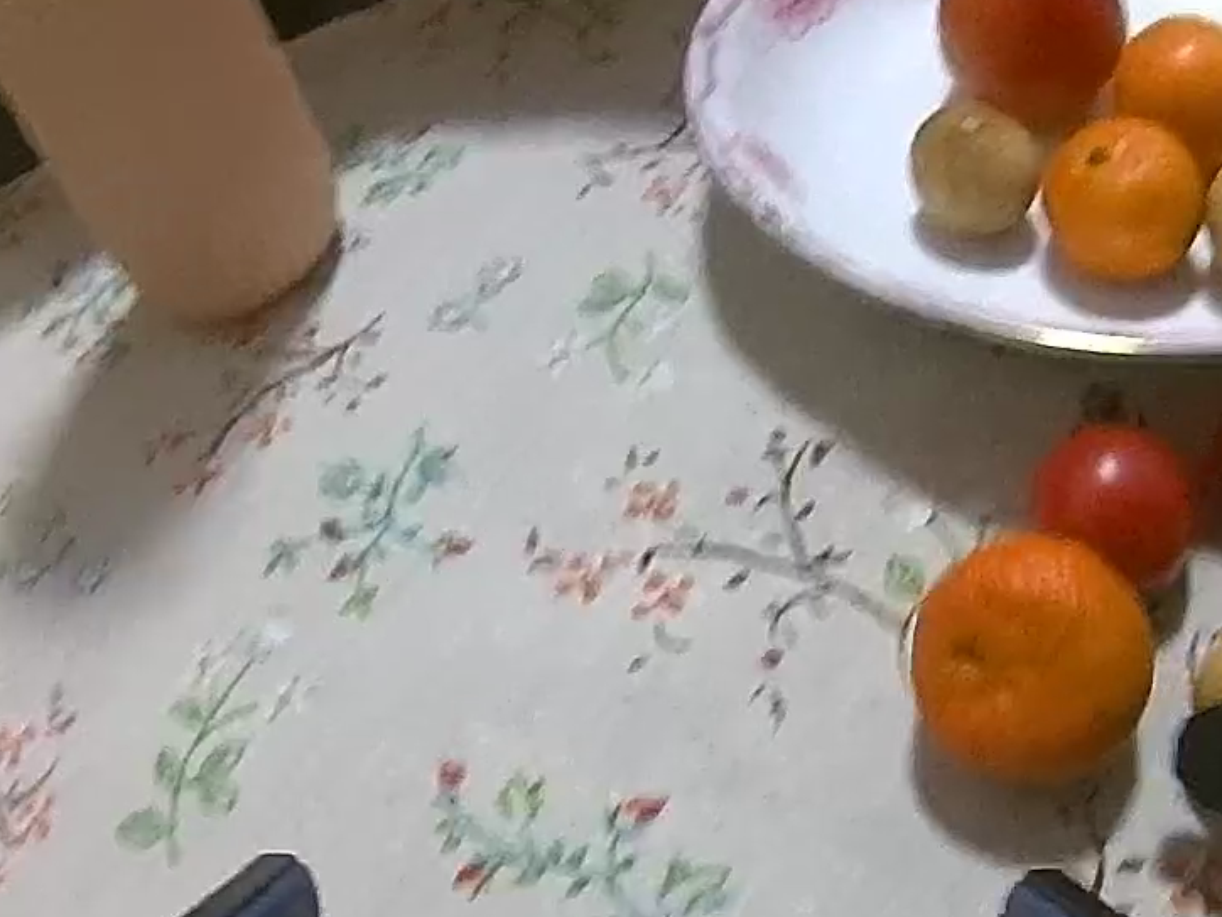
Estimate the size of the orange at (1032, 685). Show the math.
Real size ≈ 3.6 cm
Edge pixels: (1032, 532), (1032, 782)
Apparent size = 782 - 532 = 250 px
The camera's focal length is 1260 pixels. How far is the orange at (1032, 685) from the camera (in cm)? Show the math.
Depth = focal length · real size / apparent size = 1260 · 3.6 / 250 = 18.1 cm
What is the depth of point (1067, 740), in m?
0.170
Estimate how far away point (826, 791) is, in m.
0.195
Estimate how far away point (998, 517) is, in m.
0.215
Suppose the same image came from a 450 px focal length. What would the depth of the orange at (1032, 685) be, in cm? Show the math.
Depth = focal length · real size / apparent size = 450 · 3.6 / 250 = 6.5 cm
